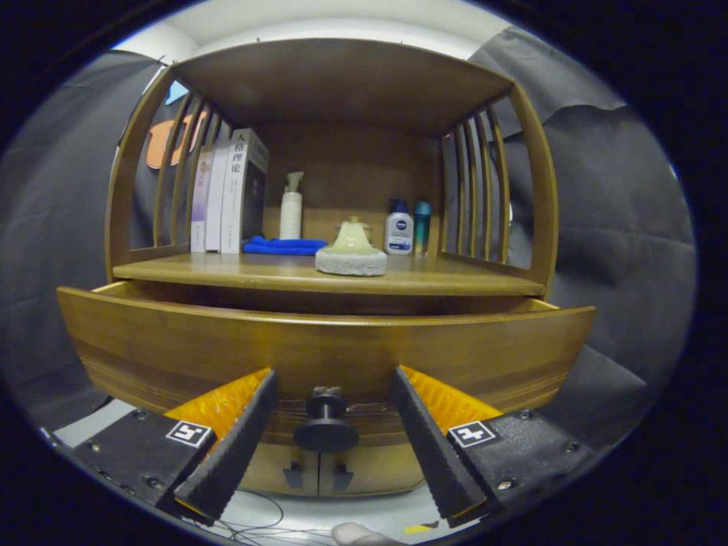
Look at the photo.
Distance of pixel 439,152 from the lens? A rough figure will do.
21 inches

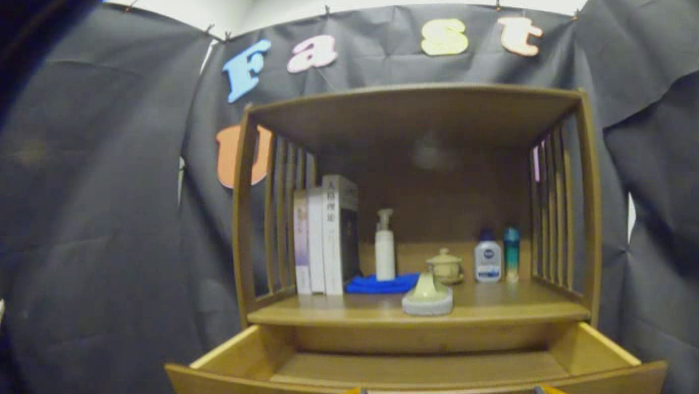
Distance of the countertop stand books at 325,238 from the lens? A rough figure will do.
26 inches

